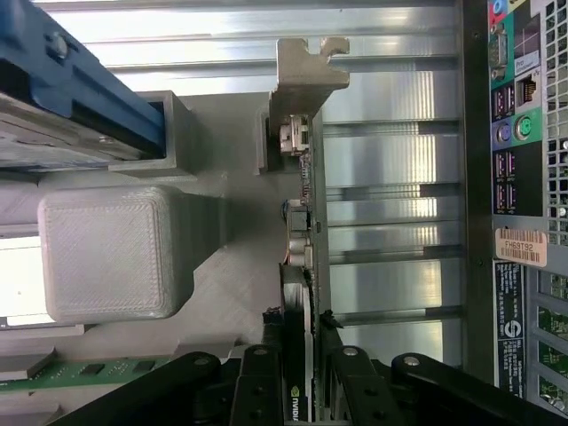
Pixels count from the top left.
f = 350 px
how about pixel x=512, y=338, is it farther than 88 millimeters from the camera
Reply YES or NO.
YES

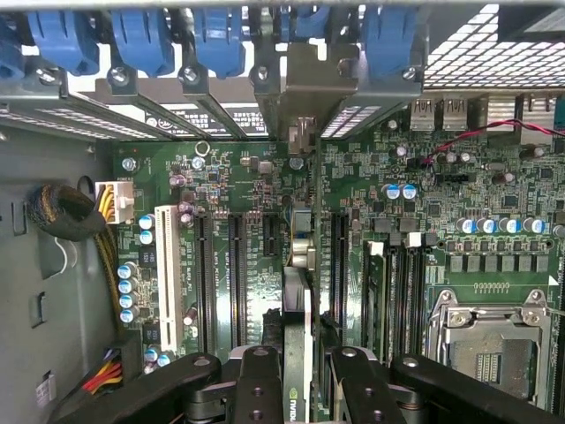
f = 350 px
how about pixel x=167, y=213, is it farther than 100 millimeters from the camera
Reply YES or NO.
YES

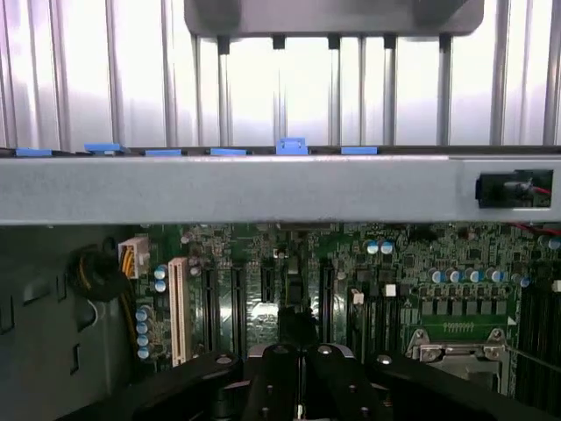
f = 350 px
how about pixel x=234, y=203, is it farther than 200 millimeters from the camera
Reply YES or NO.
NO

